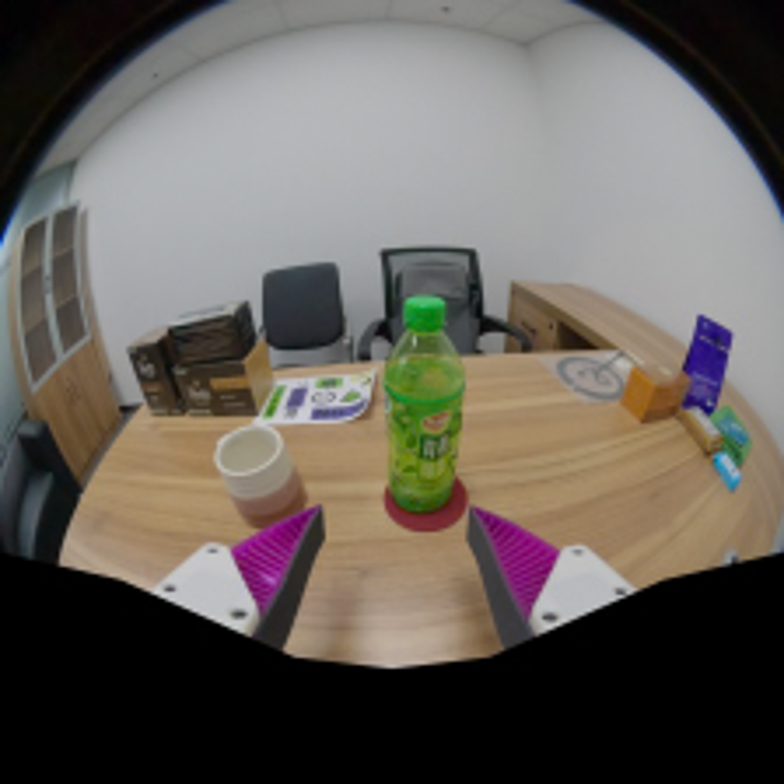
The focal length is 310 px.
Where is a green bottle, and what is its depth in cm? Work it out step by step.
Location: (425, 414)
Opposite edges: (386, 404), (460, 404)
Apparent size = 460 - 386 = 74 px
Actual size ~ 5.5 cm
Depth = focal length * actual size / apparent size = 310 * 5.5 / 74 = 23.0 cm
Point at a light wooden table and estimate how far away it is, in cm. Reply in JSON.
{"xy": [596, 439], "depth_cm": 36.3}
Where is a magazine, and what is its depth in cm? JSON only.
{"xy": [316, 397], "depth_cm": 49.2}
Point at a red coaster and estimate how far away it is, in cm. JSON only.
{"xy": [432, 519], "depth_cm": 28.3}
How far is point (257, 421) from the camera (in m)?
0.437
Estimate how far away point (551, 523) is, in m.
0.263
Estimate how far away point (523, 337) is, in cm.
107.0
